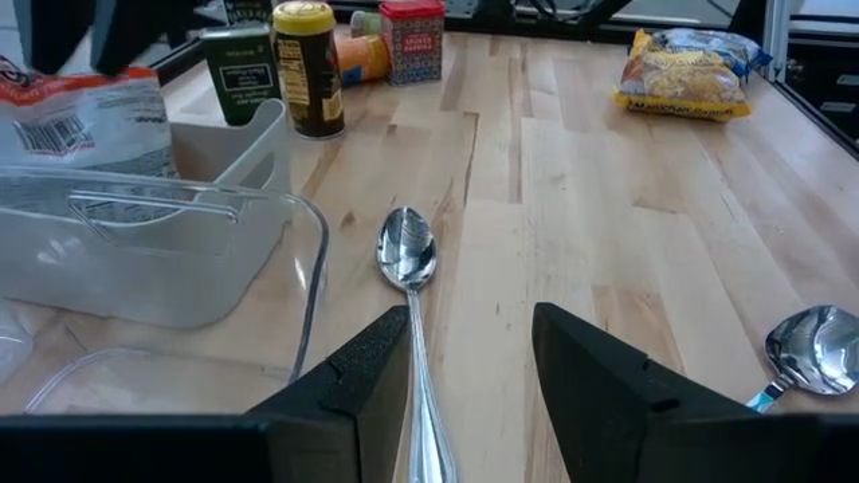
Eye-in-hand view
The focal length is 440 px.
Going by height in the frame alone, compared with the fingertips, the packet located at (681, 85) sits higher.
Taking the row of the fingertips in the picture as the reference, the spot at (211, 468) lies below it.
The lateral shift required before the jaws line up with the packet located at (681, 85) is 9.5 inches right.
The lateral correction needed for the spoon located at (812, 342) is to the right.
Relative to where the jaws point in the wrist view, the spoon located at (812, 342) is 2.8 inches down.
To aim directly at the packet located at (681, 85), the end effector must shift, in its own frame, up.
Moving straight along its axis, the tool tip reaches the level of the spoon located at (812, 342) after 4.0 inches.
